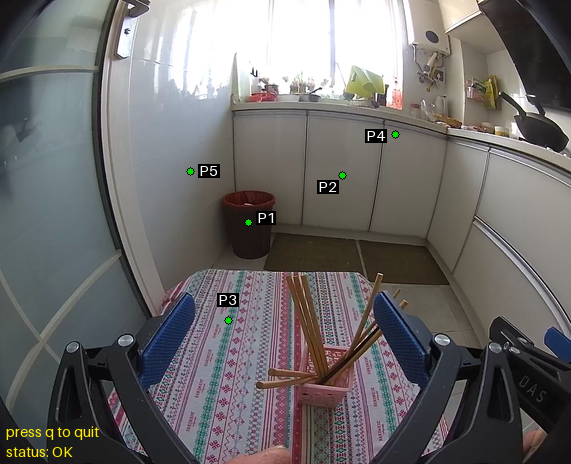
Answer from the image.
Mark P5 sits 0.75 metres from the camera.
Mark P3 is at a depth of 0.45 metres.
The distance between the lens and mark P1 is 1.02 metres.
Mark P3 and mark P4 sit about 1.11 metres from each other.
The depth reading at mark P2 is 1.11 metres.
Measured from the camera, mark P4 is 0.95 metres away.
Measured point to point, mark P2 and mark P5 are 0.75 metres apart.
